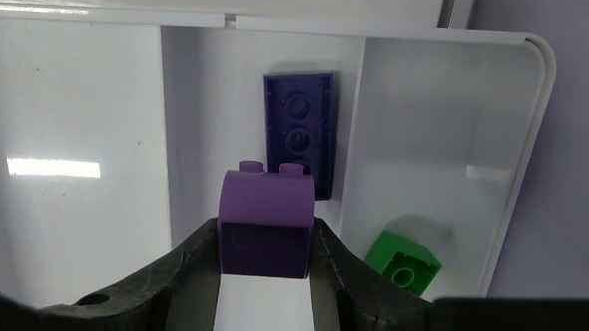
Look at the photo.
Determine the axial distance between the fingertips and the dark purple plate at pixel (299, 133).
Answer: around 52 millimeters
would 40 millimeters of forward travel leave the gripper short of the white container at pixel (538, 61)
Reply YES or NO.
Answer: YES
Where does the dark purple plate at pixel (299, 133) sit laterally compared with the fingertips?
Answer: 15 millimeters right
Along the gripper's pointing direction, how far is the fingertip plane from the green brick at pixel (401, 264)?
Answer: around 20 millimeters
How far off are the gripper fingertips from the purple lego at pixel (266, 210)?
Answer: around 16 millimeters
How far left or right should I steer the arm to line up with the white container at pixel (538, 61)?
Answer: 114 millimeters right
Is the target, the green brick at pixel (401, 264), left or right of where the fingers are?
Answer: right
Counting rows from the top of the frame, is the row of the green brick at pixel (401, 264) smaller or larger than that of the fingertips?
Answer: larger
